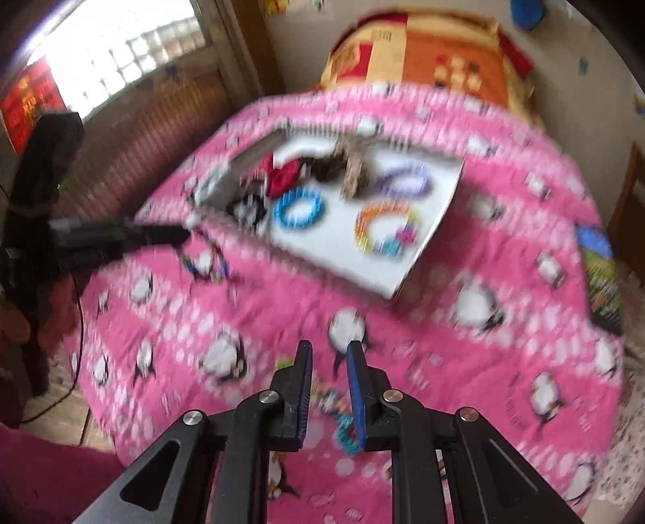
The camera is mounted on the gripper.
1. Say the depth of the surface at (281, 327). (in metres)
Roughly 0.219 m.
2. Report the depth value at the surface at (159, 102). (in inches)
It's about 16.3 in away.
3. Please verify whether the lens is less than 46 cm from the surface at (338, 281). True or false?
true
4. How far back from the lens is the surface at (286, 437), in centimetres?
It's about 6.3 cm away.
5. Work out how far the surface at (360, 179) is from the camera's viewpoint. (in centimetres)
I'd estimate 27.2 cm.
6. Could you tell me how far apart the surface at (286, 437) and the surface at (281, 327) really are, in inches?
6.3 in or so.
